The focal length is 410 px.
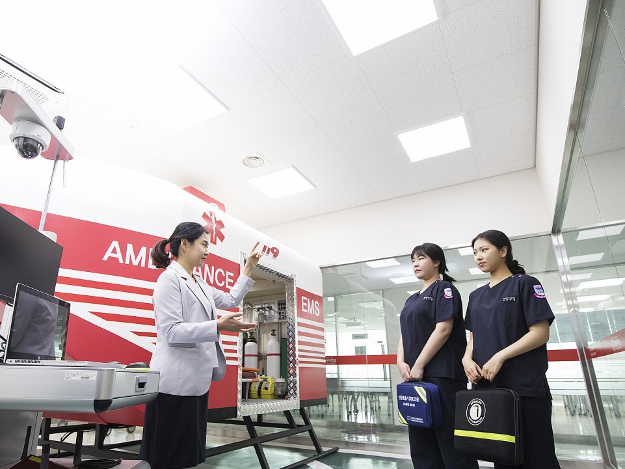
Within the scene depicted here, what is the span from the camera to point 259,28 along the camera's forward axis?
3050 mm

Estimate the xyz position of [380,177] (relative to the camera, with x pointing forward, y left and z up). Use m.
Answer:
(5.32, -0.86, 0.74)

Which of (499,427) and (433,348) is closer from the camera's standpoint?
(499,427)

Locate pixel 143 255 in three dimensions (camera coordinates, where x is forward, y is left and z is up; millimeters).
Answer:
(2625, 1118, -137)

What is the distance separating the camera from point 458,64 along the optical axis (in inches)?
139

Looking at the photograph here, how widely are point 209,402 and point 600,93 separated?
294 centimetres

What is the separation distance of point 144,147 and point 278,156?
1503 millimetres

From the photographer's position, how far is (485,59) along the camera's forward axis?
3.48 meters

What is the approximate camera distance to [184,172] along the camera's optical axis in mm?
5023

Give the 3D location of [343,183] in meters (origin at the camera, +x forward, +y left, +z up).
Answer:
(5.44, -0.40, 0.67)

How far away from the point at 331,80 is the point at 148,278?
228cm

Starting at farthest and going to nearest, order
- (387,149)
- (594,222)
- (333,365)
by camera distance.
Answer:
(333,365) > (387,149) > (594,222)

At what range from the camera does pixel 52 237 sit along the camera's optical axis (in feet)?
5.77

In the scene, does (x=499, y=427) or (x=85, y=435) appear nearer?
(x=499, y=427)

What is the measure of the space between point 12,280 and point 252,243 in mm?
2475

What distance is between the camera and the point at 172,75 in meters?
3.44

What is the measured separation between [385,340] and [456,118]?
286 cm

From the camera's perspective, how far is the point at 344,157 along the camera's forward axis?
15.9ft

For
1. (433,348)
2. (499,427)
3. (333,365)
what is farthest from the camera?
(333,365)

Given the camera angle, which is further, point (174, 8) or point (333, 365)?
point (333, 365)

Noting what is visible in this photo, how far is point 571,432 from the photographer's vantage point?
430cm

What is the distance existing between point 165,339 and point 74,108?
3.13 meters

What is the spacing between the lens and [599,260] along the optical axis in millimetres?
2702
